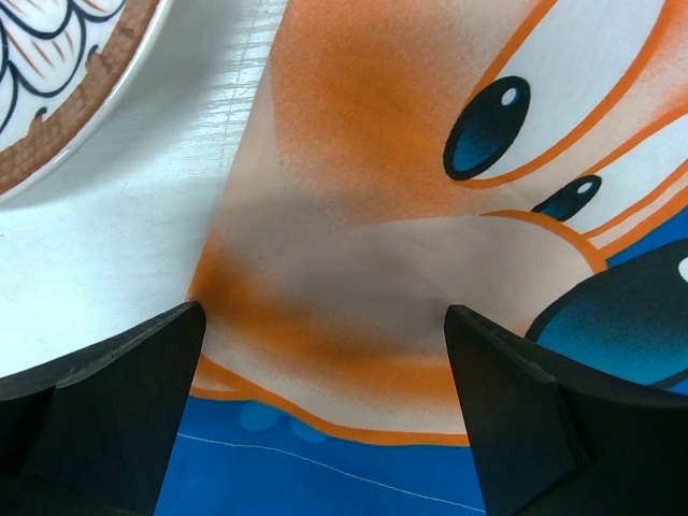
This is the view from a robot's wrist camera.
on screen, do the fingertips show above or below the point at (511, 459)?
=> above
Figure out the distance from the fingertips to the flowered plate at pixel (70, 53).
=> approximately 104 millimeters
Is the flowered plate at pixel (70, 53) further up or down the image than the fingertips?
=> up
